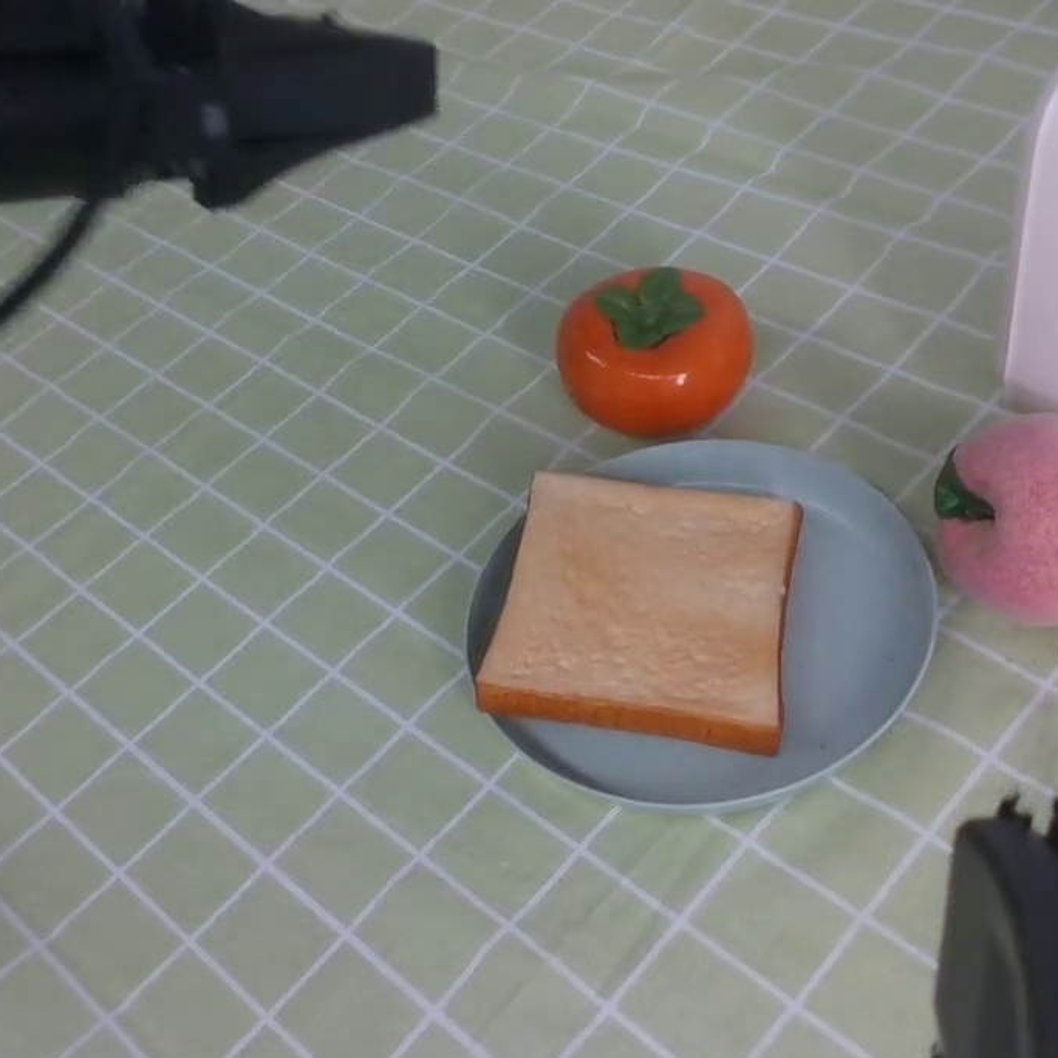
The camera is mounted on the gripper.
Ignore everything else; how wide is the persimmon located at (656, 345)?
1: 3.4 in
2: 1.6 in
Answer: 1
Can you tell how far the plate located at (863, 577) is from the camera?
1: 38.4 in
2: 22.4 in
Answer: 2
